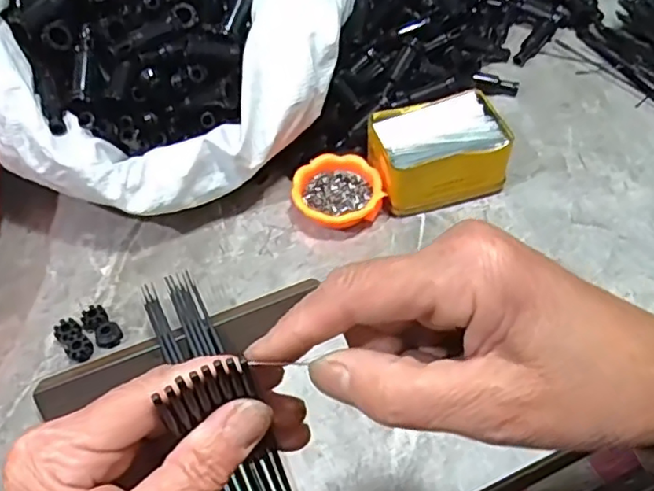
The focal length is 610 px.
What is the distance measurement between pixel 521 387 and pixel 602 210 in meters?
0.411

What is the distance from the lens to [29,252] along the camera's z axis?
54.2cm

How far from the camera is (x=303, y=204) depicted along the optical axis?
53.0 centimetres

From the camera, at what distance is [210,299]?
499 millimetres

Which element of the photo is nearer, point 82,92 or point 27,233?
point 82,92

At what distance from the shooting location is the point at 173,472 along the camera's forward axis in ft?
0.699

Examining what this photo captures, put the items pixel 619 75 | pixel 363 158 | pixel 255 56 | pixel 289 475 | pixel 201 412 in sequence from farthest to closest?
pixel 619 75 > pixel 363 158 > pixel 255 56 > pixel 289 475 > pixel 201 412

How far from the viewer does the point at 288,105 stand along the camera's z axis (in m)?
0.523

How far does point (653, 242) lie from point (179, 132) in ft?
1.356

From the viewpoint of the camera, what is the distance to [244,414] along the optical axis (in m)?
0.225

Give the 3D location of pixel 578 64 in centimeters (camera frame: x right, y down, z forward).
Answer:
(28.0, -20.2, 68.6)

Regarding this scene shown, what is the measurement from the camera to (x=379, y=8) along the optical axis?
0.668 meters

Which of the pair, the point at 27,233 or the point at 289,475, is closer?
the point at 289,475

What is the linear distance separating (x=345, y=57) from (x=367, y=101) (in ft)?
0.280

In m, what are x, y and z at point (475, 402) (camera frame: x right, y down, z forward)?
(0.045, 0.048, 0.188)

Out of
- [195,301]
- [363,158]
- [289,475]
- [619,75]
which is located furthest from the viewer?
[619,75]

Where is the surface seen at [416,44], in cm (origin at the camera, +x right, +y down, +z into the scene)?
(8.9, -20.0, 61.3)

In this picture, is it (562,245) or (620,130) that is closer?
(562,245)

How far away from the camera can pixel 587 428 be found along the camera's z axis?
0.187 m

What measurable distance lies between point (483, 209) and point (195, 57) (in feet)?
0.930

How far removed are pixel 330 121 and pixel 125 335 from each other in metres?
0.264

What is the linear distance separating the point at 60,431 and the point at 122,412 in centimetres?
2.0

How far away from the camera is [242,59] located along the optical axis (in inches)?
20.15
